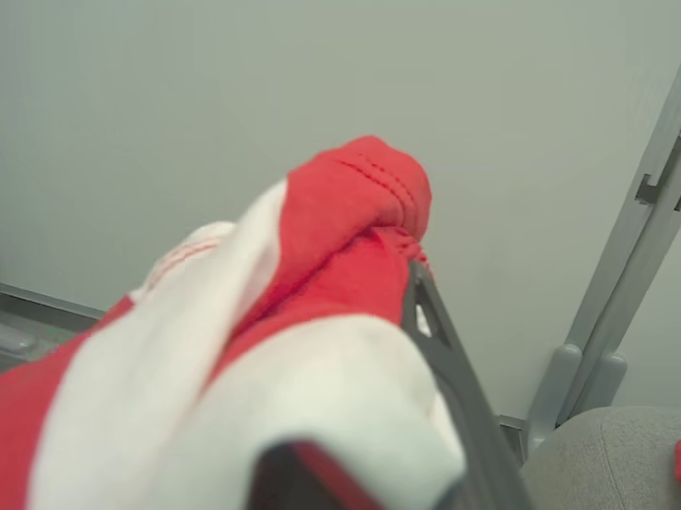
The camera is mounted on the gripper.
Question: Could you estimate how far pixel (x=589, y=215) is from the camera in inches? No need to be exact. Tell me briefly.
Answer: Looks like 25 in.

Question: From the camera, how far is the grey seat at pixel (x=610, y=480) in inches? No need to be exact. Tell me briefly.
Answer: Roughly 14 in from the viewpoint.

Question: Is pixel (x=57, y=301) at a shallower depth than pixel (x=622, y=271)?
Answer: no

Question: Could you estimate how far pixel (x=222, y=15) is from the camera in inches? No need to be exact. Tell me briefly.
Answer: About 25 in from the camera.

Question: In this picture, how far from the camera is pixel (x=592, y=167) in inches? No need to be exact. Tell me briefly.
Answer: Estimated at 24 in.

Question: distance the grey seat at pixel (x=610, y=480) and pixel (x=592, y=167)
Report lengths in inches. No need to be exact. Tell me briefly.
Answer: ~16 in

Question: What's the range from the camera to pixel (x=464, y=187) in inches? No need to be exact. Tell me briefly.
Answer: It's roughly 26 in from the lens.

